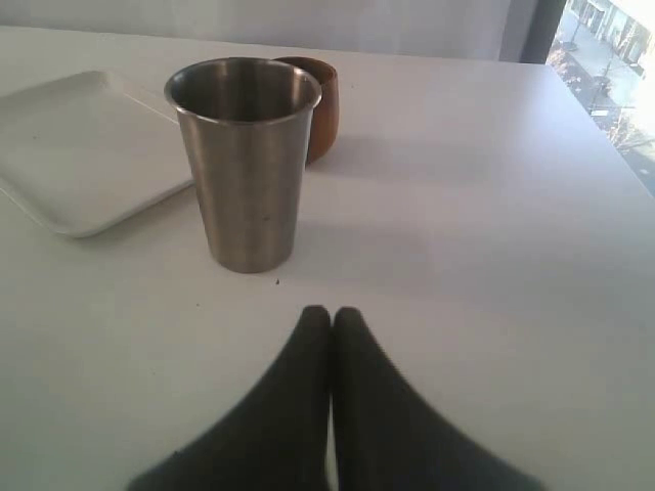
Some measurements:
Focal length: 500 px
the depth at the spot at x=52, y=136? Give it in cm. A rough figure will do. 48 centimeters.
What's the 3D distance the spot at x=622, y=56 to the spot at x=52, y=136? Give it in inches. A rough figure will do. 73 inches.
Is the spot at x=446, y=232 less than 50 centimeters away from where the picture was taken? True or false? True.
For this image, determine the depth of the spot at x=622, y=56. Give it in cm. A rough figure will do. 174 centimeters.
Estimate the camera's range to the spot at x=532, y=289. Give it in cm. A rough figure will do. 35 centimeters.
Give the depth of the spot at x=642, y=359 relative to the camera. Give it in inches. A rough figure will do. 12 inches.
